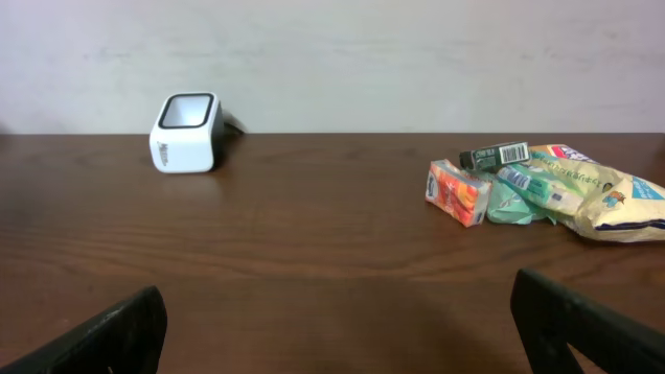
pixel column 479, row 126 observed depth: 60.3 centimetres
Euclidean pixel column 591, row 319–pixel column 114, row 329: 9.7 centimetres
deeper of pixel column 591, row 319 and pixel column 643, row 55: pixel column 643, row 55
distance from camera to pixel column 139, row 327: 7.7 centimetres
